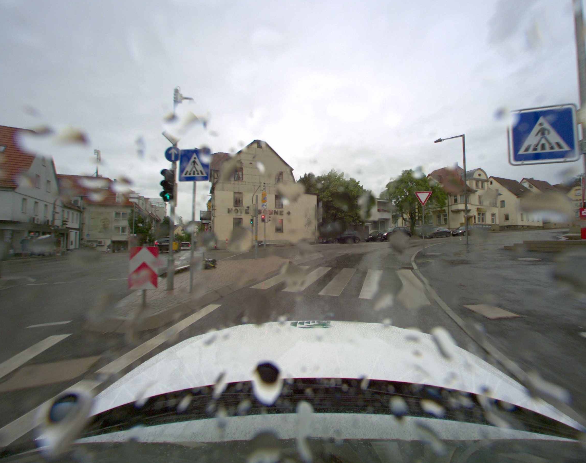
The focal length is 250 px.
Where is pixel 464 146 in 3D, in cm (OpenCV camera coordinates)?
(278, -136, 384)

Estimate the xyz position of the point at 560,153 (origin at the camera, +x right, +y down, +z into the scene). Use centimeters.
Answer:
(383, -109, 332)

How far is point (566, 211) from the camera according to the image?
57.2 m

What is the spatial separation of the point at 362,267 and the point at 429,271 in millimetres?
2348

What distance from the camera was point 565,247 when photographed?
10.2m

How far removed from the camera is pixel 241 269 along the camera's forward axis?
9375 mm

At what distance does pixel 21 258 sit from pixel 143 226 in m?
31.6

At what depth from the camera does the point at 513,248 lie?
12191 millimetres

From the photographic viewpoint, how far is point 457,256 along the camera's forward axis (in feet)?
35.6

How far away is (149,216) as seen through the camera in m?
60.5

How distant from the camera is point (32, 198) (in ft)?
83.2

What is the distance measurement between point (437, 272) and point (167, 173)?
8179mm

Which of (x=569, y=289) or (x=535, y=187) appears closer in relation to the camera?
(x=569, y=289)

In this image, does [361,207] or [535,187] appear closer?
[361,207]

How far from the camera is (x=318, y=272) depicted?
28.2 ft

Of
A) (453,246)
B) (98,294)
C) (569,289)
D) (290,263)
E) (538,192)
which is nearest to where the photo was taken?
(98,294)

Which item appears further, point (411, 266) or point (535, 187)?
point (535, 187)

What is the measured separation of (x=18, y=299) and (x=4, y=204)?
2392 cm

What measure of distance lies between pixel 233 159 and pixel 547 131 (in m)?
5.67

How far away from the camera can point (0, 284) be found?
7.62m

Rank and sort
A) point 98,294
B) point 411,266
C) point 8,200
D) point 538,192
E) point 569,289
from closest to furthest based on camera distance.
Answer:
point 98,294
point 569,289
point 411,266
point 8,200
point 538,192

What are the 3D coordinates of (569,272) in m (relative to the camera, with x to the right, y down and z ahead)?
(7.83, 1.13, 6.63)

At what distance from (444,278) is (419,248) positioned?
34.9 feet
